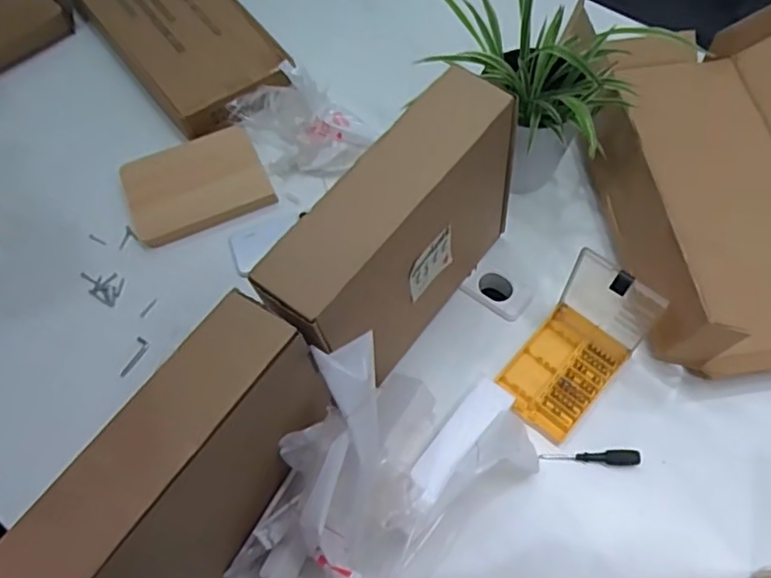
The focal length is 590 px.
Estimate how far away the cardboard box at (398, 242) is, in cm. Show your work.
Edges: (512, 97), (305, 340)
True size ≈ 37.5 cm
Size in pixels = sqrt((512 - 305)^2 + (340 - 97)^2) = 319 px
Distance = focal length * true size / size in pixels = 590 * 37.5 / 319 = 69.4 cm
